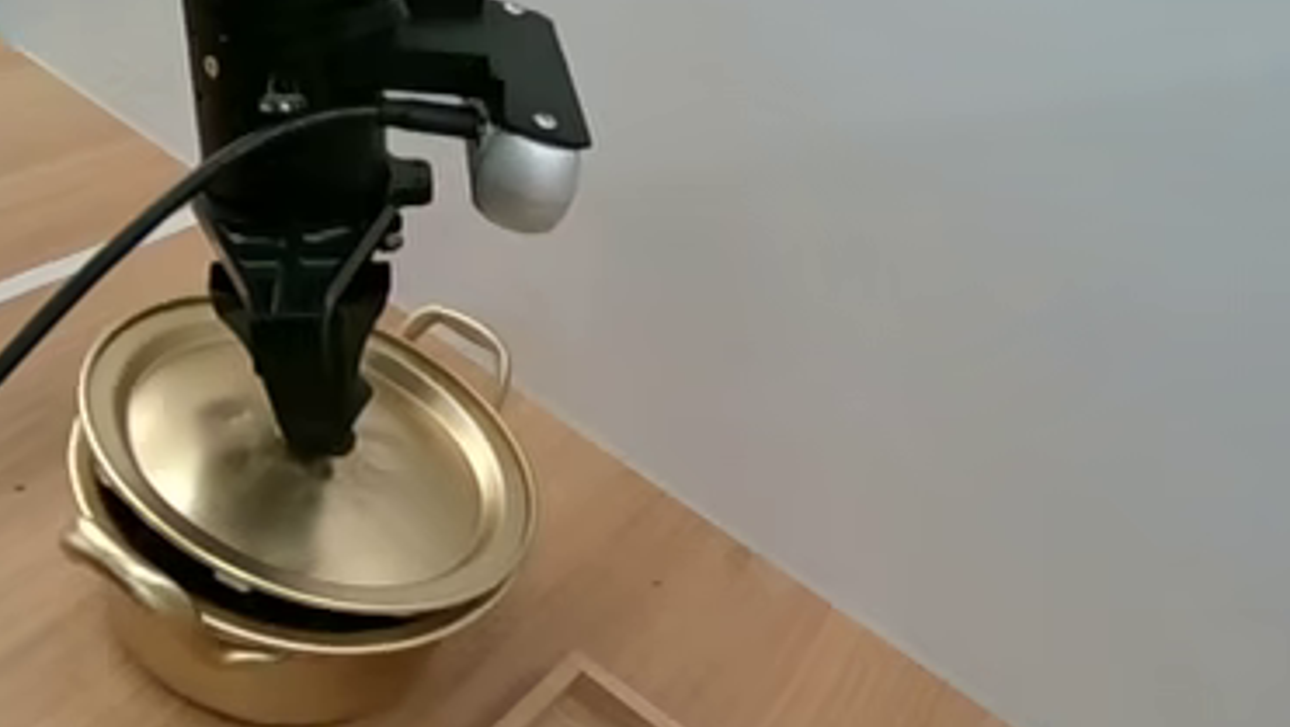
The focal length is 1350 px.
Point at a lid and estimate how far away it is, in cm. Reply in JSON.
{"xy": [408, 526], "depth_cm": 47.9}
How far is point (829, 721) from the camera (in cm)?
57.2
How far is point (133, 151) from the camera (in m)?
0.754
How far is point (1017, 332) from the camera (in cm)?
53.0
